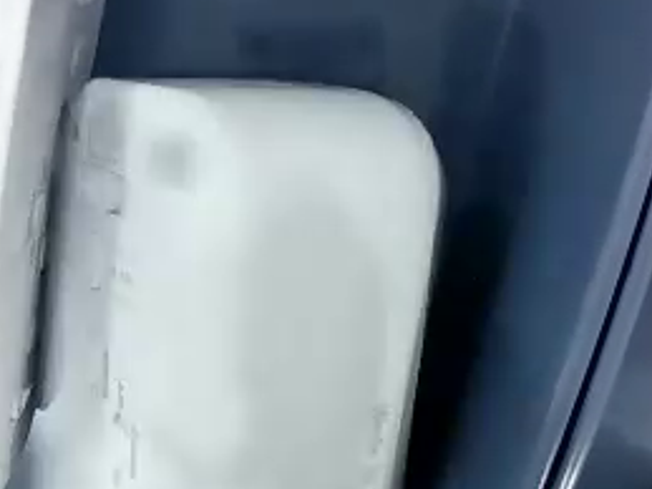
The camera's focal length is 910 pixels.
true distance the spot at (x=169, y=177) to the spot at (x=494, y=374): 7.3 centimeters
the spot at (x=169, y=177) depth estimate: 14.8 centimeters
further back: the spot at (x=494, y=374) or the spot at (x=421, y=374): the spot at (x=421, y=374)
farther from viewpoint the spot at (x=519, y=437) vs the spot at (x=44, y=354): the spot at (x=44, y=354)
